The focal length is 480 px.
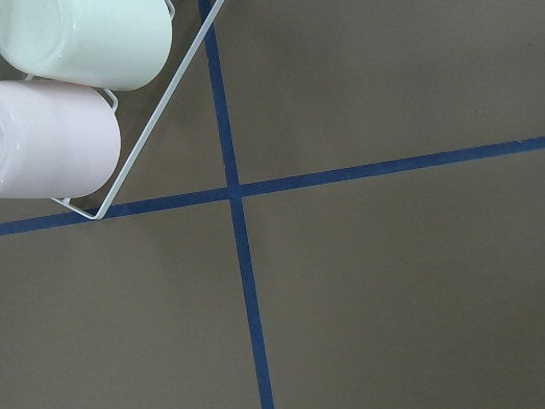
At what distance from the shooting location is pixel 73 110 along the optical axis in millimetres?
271

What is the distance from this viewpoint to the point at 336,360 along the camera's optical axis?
390 millimetres

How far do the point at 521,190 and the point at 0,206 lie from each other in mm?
426

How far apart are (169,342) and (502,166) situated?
0.305 metres

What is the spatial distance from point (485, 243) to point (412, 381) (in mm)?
125

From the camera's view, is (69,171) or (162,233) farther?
(162,233)

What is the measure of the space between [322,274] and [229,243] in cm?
7.9

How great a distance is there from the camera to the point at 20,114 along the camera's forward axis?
236mm

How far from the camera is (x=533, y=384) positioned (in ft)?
1.282

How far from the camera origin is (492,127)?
39.9 cm

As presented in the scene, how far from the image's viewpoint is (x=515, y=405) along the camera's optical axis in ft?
1.279

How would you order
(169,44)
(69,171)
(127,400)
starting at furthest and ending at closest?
(127,400) > (169,44) > (69,171)

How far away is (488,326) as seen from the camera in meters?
0.392

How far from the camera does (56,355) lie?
38.8 cm

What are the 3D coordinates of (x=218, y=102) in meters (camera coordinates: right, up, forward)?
(-0.045, 0.084, 0.398)

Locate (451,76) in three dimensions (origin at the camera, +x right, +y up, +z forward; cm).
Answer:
(14.7, 10.5, 40.1)

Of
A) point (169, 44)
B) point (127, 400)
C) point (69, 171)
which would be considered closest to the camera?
point (69, 171)

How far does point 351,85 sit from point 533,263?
0.204m

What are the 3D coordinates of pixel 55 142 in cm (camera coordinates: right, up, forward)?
(-11.5, 3.3, 25.3)

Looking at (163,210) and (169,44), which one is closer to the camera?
(169,44)

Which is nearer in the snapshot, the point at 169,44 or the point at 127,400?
the point at 169,44

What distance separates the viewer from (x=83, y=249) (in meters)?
0.392

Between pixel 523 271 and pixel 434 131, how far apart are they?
133mm
